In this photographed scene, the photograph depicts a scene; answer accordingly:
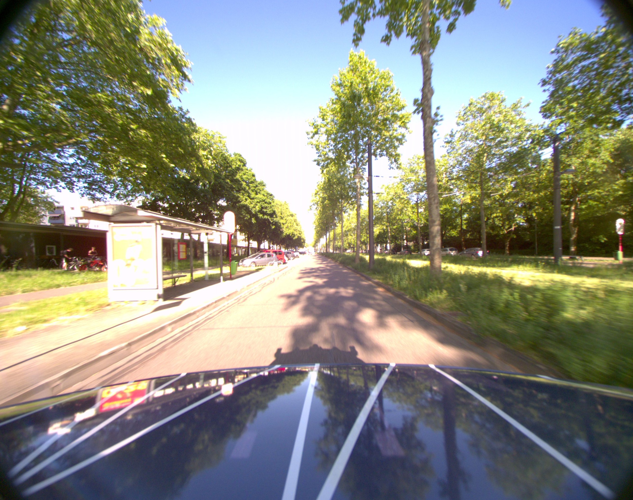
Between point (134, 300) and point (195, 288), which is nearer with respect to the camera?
point (134, 300)

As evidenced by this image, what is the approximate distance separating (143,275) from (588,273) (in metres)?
18.5

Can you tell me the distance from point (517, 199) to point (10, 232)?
49829 millimetres

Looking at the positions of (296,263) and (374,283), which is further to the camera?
(296,263)

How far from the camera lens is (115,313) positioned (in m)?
5.72

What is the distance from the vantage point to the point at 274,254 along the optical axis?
75.4 ft

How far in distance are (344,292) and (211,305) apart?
4.66 meters

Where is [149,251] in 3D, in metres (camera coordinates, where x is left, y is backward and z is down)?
(4.72, -6.23, -0.03)

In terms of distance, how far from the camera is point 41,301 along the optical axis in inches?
280

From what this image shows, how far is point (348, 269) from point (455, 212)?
2992cm

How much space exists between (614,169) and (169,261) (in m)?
41.4

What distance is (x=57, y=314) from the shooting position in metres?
5.35

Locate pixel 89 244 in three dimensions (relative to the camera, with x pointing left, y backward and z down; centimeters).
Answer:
(2429, -2363, -88)

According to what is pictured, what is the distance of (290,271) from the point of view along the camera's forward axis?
1916cm

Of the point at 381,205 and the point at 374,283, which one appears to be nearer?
the point at 374,283

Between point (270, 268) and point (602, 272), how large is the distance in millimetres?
18775

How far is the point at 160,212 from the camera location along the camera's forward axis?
22907mm

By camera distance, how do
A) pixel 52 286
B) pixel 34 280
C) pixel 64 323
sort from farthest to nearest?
1. pixel 34 280
2. pixel 52 286
3. pixel 64 323

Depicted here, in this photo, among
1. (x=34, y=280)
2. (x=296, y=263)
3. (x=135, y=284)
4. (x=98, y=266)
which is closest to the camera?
(x=135, y=284)

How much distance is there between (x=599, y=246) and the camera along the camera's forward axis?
81.5 ft

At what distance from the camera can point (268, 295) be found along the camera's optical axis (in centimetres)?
886

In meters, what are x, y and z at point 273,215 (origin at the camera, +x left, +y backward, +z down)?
(6.51, -33.05, -5.42)

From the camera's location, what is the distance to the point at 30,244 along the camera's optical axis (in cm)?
1917
